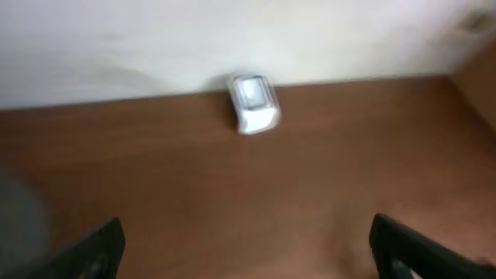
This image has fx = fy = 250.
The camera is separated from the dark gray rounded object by 414 millimeters.
